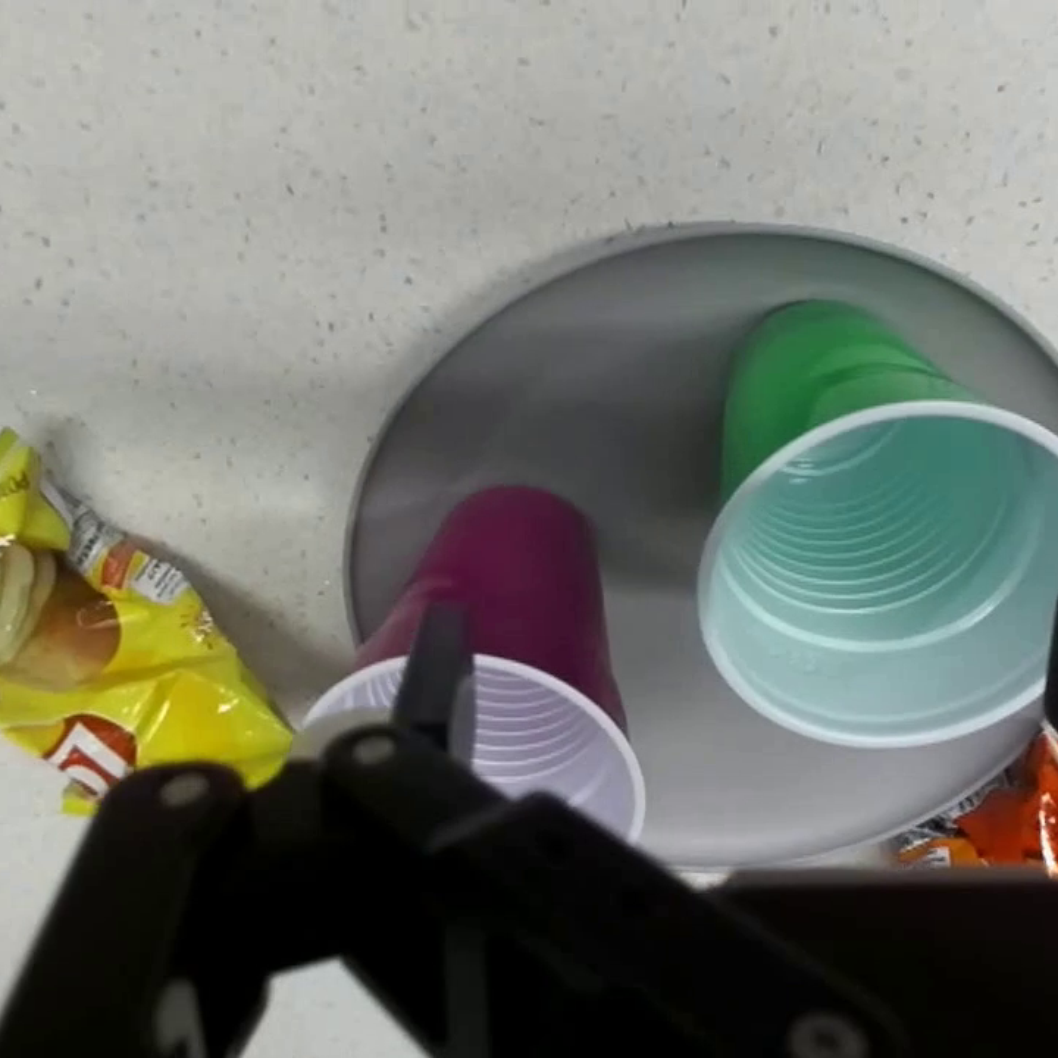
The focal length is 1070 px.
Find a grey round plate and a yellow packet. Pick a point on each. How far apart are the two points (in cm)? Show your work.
Grey round plate: pixel (567, 401), depth ≈ 35.0 cm
Yellow packet: pixel (38, 622), depth ≈ 34.6 cm
Difference in the image plane ≈ 18.5 cm
Depth difference = 35.0 - 34.6 = 0.4 cm
Total distance = √(difference in the image plane² + depth difference²) = √(18.5² + 0.4²) = 18.5 cm
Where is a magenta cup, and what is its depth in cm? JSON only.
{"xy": [509, 563], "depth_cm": 31.3}
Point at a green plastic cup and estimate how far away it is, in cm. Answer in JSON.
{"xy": [913, 523], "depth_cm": 31.8}
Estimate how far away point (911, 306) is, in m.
0.330
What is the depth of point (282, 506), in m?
0.377
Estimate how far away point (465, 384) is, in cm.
34.5
